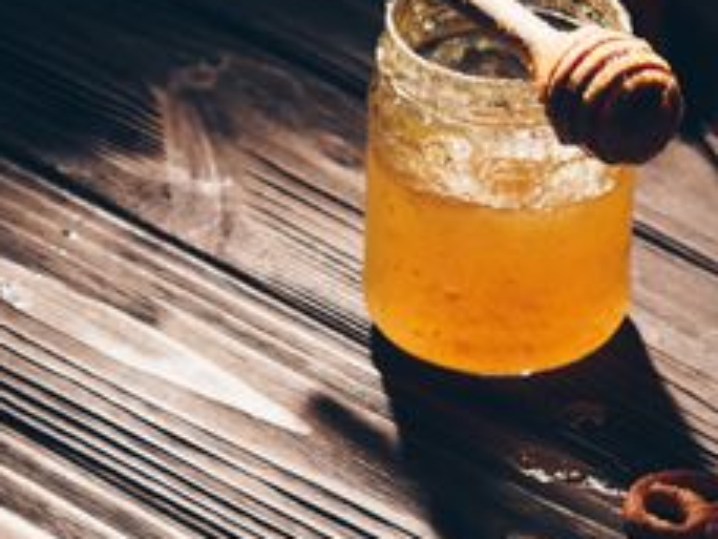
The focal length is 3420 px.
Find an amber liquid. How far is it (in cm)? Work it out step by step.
Pixel: (495, 275)
Opposite edges: (366, 263), (628, 288)
Apparent span = √((628 - 366)² + (288 - 263)²) = 263 px
True span ≈ 7.1 cm
Distance = focal length × true span / apparent span = 3420 × 7.1 / 263 = 92.3 cm
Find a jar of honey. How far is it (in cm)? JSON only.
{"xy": [489, 190], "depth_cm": 90.7}
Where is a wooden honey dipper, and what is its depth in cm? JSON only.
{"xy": [562, 61], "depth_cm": 85.4}
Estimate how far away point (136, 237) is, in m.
0.980
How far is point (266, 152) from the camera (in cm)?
102.2
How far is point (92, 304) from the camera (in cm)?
95.3
